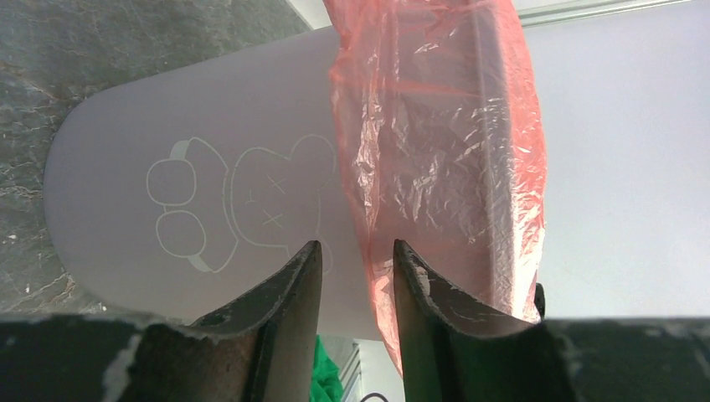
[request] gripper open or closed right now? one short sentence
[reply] The gripper is open, with a gap between its fingers.
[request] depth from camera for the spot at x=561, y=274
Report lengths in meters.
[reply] 0.78
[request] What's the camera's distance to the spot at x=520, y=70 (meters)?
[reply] 0.15
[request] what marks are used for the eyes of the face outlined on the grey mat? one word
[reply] Crosses
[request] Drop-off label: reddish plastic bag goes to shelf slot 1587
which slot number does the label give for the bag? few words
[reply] Shelf slot 1587
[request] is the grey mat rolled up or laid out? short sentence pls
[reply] The grey mat is laid out flat.
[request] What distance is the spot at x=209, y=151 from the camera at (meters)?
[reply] 0.18
